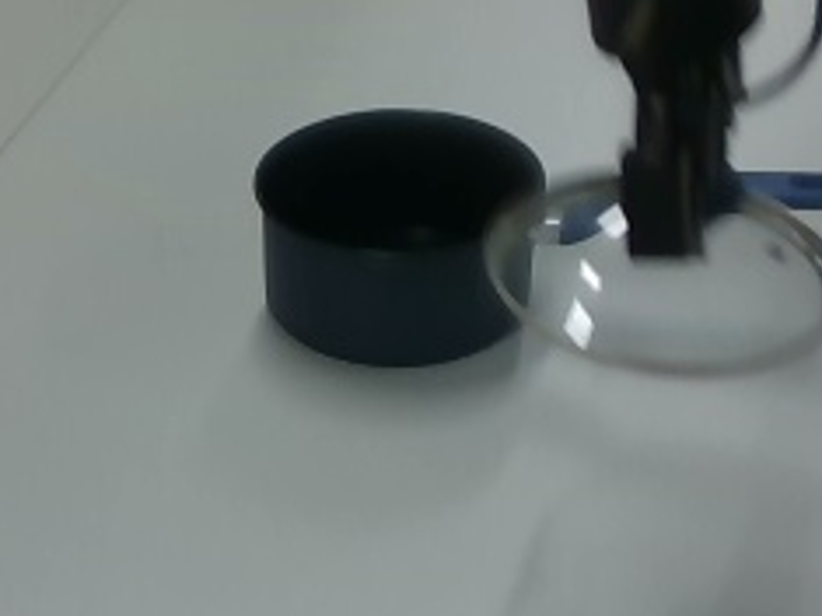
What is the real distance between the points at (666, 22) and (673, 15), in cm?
0.4
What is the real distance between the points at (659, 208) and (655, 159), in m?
0.029
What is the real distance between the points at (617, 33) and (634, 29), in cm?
1.0
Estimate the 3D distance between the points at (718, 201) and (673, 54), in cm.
13.8
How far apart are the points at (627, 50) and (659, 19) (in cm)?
2.3
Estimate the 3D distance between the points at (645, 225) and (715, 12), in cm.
10.3
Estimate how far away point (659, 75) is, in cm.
92.9
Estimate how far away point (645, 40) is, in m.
0.922
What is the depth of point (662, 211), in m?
0.947
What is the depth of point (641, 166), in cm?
92.9
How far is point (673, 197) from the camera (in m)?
0.937
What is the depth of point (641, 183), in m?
0.937
